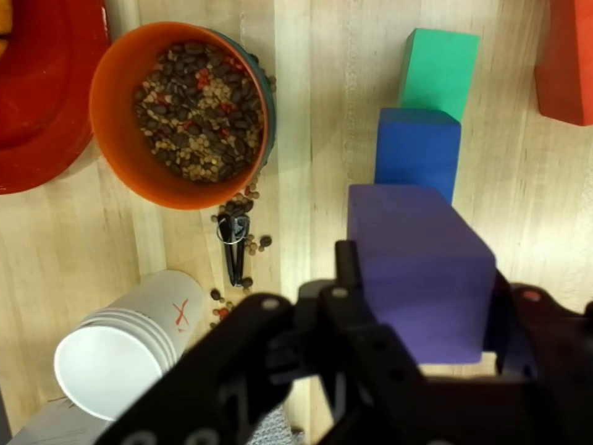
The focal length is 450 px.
Estimate how far from the lens the surface at (455, 78) is.
254 mm.

Estimate how far from the lens the surface at (211, 315) is.
431 mm.

Estimate how far from the lens the upright purple block @ (426, 303) is.
128 mm.

Estimate how far from the lens the blue block @ (417, 148) is.
198 mm.

